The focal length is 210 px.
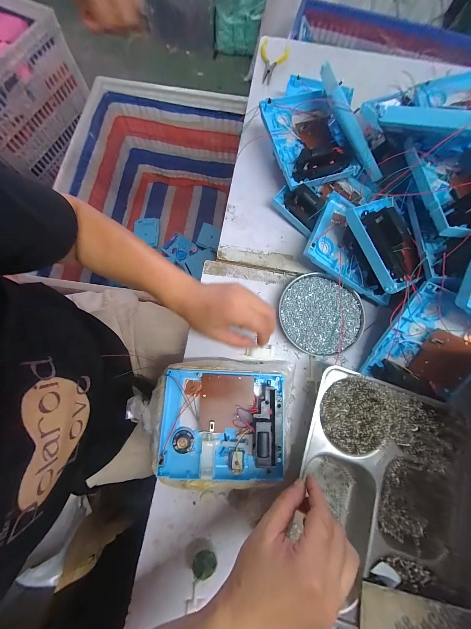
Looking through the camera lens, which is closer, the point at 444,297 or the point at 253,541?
the point at 253,541

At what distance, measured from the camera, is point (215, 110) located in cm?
84.6

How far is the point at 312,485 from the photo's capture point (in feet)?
0.75

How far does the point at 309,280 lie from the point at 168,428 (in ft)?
1.02

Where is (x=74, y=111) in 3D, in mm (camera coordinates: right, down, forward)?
(-847, -1064, 1125)

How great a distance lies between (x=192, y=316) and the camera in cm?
27.5

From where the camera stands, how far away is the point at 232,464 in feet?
0.89

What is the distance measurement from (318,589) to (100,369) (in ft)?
1.09

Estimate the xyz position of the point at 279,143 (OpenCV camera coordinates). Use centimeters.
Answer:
(7.7, -29.7, 37.4)

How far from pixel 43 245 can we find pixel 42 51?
4.581ft

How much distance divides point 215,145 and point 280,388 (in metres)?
1.11

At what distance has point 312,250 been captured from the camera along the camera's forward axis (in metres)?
0.33

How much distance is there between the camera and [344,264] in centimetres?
34.8

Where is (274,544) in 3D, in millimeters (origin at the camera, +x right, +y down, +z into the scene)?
(35, 204, 190)

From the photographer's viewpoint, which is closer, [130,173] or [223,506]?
[223,506]

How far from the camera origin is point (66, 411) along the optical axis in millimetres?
210

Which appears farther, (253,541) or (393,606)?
(393,606)

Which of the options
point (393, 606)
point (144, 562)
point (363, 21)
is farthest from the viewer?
point (363, 21)

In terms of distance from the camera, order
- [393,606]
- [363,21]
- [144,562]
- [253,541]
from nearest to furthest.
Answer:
[253,541] < [393,606] < [144,562] < [363,21]

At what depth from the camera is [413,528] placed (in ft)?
0.94

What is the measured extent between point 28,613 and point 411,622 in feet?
2.29

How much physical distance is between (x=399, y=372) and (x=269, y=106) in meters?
0.48

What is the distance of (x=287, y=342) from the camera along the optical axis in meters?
0.36
